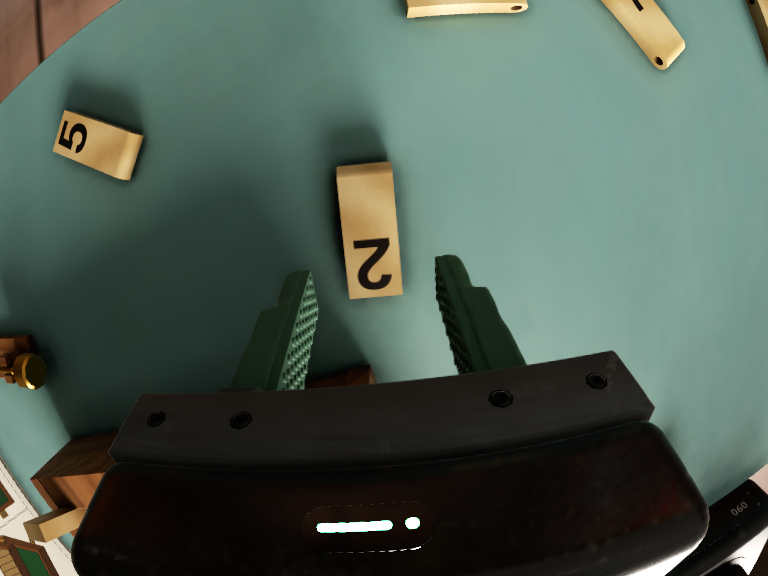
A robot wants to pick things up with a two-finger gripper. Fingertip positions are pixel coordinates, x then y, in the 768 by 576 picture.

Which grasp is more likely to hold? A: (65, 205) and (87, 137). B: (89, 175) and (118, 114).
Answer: B

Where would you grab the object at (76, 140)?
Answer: [[90, 181], [113, 106]]

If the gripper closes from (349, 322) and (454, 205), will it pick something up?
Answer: No

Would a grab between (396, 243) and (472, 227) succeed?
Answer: No

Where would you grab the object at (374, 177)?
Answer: [[323, 233], [417, 225]]

